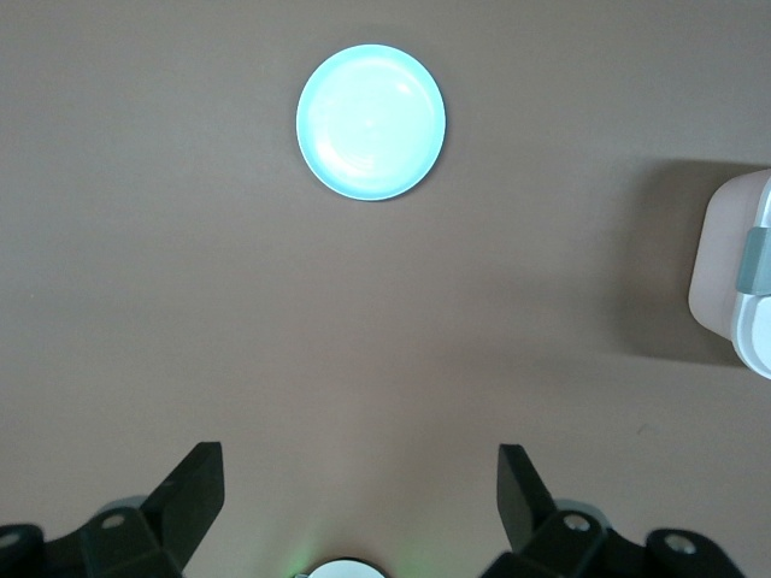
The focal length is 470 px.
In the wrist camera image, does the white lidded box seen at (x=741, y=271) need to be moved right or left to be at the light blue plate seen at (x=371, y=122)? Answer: left
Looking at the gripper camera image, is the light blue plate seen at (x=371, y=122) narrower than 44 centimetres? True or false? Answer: True.
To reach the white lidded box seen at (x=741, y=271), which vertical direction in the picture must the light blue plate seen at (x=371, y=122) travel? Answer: down
